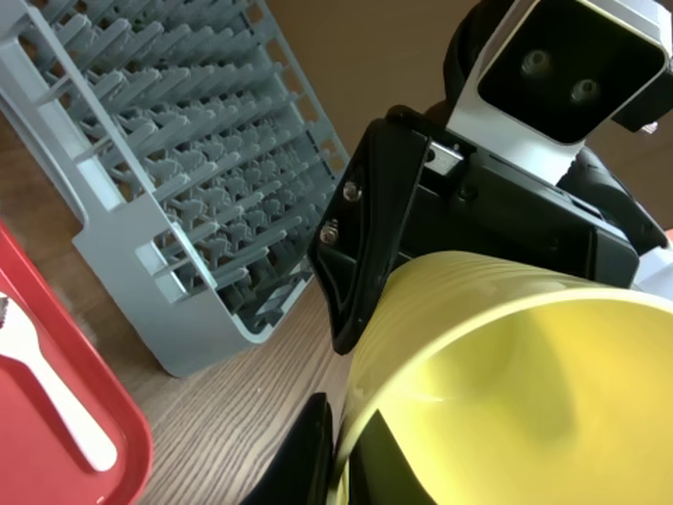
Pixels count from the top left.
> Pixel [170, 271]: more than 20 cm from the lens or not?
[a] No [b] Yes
[b]
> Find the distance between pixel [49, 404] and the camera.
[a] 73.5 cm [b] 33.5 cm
[b]
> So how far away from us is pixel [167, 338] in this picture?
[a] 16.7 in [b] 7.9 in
[a]
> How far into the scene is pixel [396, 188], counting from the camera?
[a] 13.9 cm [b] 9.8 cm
[a]
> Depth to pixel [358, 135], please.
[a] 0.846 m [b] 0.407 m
[a]
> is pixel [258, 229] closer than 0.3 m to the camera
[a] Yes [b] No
[b]
